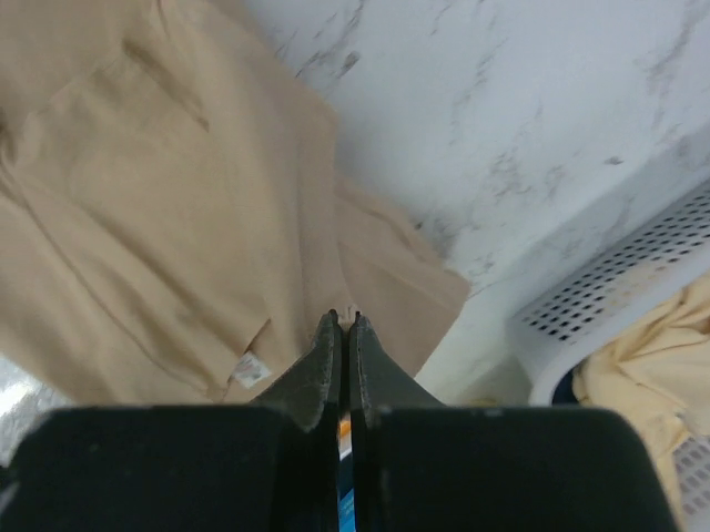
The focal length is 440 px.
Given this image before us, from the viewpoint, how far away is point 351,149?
1.014 feet

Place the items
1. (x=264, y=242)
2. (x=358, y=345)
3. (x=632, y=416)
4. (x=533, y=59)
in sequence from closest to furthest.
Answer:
(x=358, y=345), (x=264, y=242), (x=533, y=59), (x=632, y=416)

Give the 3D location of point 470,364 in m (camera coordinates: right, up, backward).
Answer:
(0.106, -0.087, -0.388)

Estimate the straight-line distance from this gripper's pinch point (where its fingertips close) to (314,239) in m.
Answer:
0.103

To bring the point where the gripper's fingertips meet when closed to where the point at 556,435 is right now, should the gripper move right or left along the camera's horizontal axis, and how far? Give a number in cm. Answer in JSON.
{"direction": "right", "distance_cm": 1.7}

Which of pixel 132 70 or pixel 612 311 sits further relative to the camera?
pixel 612 311

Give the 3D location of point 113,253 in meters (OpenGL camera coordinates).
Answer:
(-0.163, 0.009, -0.293)

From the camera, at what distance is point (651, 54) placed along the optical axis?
0.336 meters

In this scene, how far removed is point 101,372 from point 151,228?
0.389 feet

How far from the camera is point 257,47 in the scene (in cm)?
24.9

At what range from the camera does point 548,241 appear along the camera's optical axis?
0.366 m

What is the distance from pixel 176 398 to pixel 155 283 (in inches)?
3.75

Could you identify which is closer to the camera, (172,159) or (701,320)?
(172,159)

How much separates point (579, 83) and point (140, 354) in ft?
1.285

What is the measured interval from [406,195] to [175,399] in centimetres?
23.7

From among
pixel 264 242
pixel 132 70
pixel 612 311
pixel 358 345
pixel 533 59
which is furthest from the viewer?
pixel 533 59

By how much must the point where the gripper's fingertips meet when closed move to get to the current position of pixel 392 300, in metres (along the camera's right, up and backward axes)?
(0.027, -0.001, -0.127)

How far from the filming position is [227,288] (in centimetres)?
31.9

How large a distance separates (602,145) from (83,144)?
0.382 metres

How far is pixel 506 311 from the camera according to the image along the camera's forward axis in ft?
1.244

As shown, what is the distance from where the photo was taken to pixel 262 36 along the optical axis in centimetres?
27.5

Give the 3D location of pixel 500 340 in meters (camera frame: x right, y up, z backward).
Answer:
(0.132, -0.066, -0.387)

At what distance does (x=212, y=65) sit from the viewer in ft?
0.766

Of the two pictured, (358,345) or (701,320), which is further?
(701,320)

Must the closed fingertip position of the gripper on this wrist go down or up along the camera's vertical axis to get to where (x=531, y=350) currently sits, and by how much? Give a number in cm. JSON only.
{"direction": "down", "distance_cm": 4.1}

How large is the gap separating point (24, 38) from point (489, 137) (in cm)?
30.6

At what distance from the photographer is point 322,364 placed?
10.0cm
